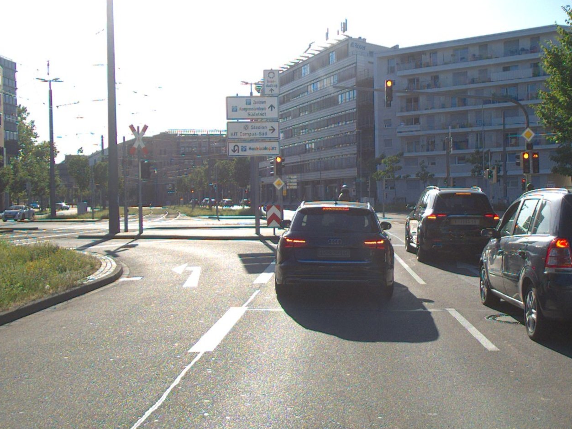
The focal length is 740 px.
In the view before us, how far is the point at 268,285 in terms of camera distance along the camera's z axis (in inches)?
503

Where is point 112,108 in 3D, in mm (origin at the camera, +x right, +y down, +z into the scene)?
(-7660, -4506, 33615)

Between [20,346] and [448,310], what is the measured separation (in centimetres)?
535

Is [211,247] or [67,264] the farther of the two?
[211,247]

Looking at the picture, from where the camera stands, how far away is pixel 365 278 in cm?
1051

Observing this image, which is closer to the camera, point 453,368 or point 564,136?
point 453,368

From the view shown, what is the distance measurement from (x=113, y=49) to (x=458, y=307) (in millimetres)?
26876

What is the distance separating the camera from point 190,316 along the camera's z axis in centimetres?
988

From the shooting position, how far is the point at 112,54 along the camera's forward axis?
33656 millimetres

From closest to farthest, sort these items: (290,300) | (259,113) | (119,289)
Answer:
(290,300) → (119,289) → (259,113)

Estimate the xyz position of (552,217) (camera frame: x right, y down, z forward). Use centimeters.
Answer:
(278, 3, 747)

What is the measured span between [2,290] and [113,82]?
77.5 feet

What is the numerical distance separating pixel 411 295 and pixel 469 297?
0.94 m

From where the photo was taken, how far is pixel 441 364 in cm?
674

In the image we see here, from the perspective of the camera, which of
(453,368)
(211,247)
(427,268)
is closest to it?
(453,368)

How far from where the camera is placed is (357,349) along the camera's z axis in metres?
7.30

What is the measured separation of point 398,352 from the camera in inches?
282

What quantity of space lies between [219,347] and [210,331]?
0.99 meters

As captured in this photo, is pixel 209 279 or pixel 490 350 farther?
pixel 209 279

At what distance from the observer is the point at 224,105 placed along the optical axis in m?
28.0

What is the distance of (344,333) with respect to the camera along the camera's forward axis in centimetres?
832

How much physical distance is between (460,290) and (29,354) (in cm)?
687

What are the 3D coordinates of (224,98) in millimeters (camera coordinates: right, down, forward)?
(-2284, -4146, 27926)
